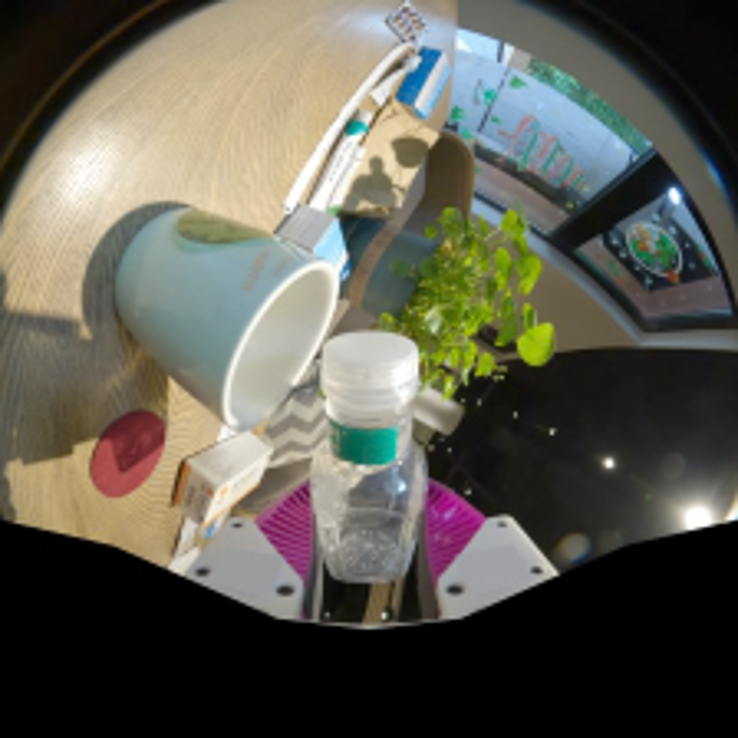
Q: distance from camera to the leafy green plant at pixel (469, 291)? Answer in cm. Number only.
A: 32.9
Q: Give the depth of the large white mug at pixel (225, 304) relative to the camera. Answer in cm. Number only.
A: 8.3
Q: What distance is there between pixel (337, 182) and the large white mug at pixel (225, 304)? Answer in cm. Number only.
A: 21.7
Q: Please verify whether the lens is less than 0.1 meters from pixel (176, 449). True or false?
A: False.
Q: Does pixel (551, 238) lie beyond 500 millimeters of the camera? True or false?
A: True.
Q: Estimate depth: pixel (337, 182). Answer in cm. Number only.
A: 23.2
